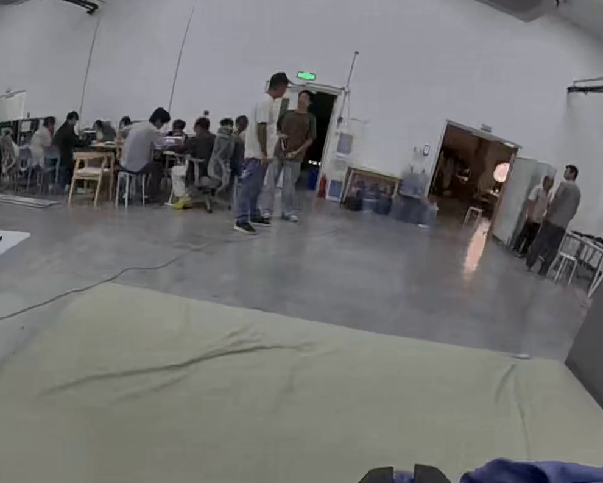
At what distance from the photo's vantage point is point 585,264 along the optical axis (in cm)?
565.0

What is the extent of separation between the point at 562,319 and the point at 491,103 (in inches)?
190.10

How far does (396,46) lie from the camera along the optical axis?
5.98 m

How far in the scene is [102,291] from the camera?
121.6cm

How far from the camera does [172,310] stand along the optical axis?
1.15 metres

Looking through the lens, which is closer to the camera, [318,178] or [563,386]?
[563,386]

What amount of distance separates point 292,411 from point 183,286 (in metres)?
1.88

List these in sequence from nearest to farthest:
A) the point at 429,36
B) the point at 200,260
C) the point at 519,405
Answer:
1. the point at 519,405
2. the point at 200,260
3. the point at 429,36

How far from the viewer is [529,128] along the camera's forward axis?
19.377 ft

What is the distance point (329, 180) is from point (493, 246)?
3.30 m

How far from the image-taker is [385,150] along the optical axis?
651.0cm

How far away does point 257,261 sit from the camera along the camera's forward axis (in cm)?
313.8

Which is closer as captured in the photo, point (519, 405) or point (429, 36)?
point (519, 405)

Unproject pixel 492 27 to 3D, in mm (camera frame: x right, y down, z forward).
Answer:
(3357, -4567, 5526)

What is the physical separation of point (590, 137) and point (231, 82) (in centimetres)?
753.7

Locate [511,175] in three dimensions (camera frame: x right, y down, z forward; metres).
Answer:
(4.033, -1.495, 6.013)

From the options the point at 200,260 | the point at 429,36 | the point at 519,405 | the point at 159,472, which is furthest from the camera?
the point at 429,36

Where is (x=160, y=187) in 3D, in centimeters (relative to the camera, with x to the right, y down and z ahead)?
(-200.1, -81.0, 475.6)

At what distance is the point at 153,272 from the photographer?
262.1 cm

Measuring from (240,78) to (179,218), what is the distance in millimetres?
3693

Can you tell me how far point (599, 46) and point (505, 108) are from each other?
3.02 metres

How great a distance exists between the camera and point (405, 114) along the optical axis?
629.3 cm

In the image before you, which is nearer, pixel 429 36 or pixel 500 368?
pixel 500 368
